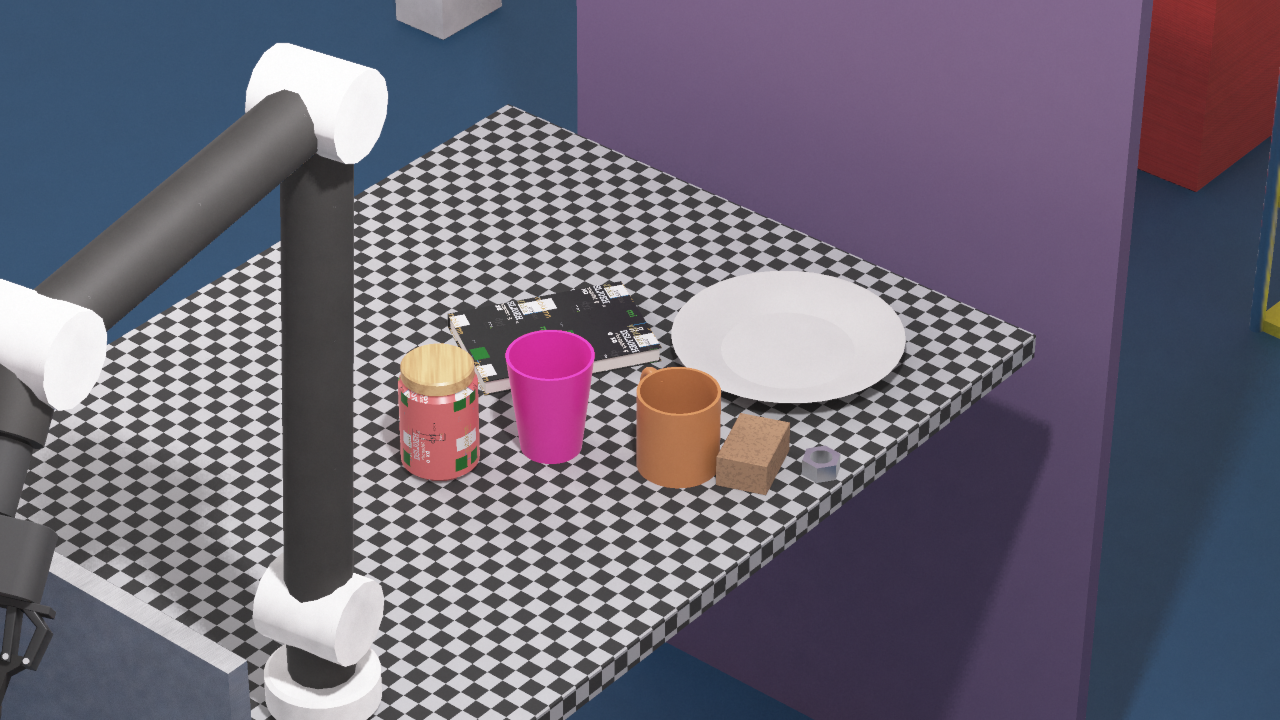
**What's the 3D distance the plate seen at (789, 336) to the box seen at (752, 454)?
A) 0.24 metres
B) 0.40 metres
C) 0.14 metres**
A)

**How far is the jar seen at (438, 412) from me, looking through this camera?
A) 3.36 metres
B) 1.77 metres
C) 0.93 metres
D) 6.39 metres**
A)

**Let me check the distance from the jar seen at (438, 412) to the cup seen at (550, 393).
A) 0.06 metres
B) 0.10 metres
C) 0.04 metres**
B)

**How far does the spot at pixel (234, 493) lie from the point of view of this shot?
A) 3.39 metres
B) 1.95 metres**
A)

